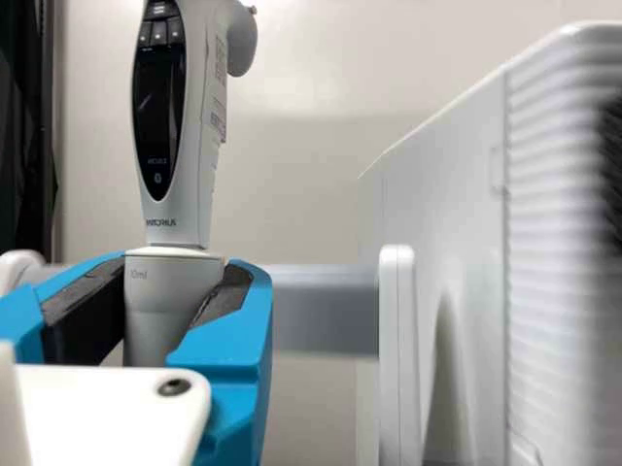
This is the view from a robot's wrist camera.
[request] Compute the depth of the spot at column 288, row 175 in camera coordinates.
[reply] About 94.7 centimetres
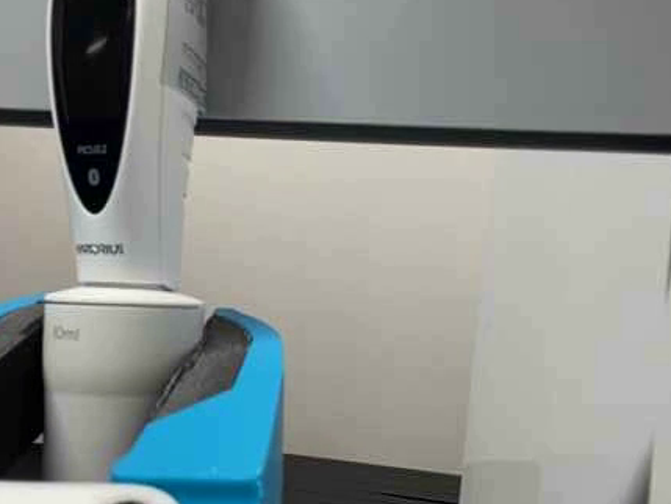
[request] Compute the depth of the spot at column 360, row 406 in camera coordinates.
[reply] About 86.3 centimetres
